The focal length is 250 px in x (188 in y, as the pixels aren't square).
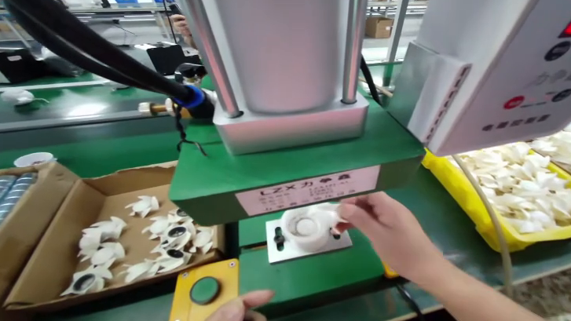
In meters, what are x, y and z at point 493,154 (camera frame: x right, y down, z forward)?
(0.362, -0.010, 0.398)

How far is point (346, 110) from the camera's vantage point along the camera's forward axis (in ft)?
0.39

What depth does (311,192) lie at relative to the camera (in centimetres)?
13.2

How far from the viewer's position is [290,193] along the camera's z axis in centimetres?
13.0

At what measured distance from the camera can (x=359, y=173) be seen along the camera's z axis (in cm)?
12.4

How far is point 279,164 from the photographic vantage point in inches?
4.95

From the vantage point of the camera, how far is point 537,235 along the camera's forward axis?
320 millimetres

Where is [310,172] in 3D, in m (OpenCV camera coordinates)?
(0.012, 0.007, 0.120)

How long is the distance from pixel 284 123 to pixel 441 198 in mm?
435

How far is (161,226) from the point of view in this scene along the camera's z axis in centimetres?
45.0

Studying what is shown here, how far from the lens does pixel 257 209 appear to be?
0.14m

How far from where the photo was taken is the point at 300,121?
11.9 cm

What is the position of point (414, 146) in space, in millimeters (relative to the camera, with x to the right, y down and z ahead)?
(67, -9, 123)
